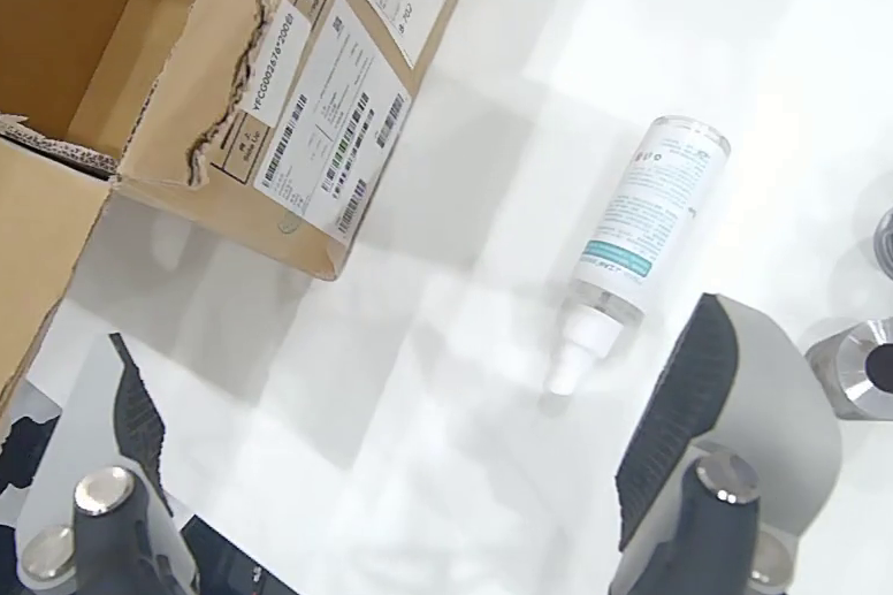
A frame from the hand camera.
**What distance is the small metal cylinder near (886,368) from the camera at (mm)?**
197

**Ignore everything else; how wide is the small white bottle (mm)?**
34

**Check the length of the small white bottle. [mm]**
149

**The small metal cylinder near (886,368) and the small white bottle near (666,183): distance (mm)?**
111

